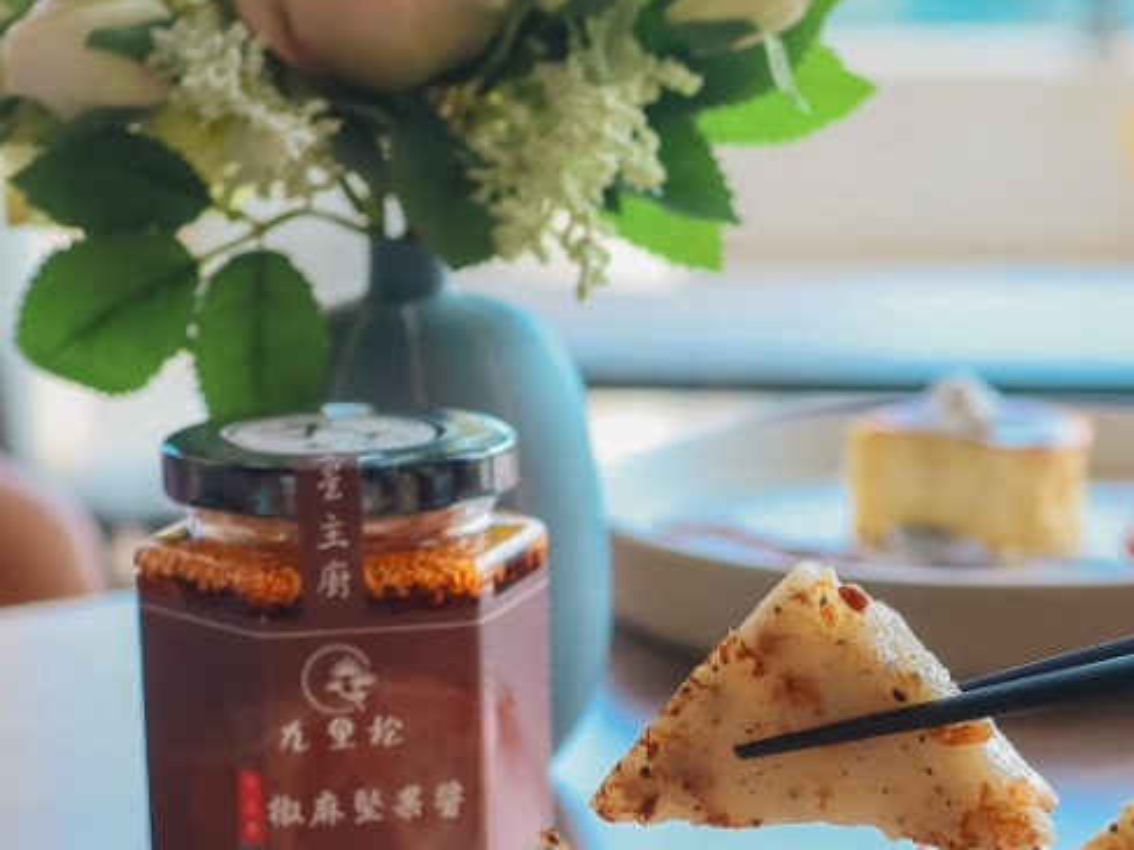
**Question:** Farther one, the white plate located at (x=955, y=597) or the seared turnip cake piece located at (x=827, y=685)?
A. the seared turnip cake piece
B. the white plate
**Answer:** B

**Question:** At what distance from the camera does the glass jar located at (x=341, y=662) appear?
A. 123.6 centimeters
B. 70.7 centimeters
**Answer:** B

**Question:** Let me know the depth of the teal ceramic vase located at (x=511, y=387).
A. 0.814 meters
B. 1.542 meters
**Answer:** A

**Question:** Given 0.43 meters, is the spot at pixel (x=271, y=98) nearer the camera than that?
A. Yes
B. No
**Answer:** B

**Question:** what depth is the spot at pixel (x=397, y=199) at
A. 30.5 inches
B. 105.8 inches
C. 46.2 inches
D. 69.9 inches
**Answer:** A

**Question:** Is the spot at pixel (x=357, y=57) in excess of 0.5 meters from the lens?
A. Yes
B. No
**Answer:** A

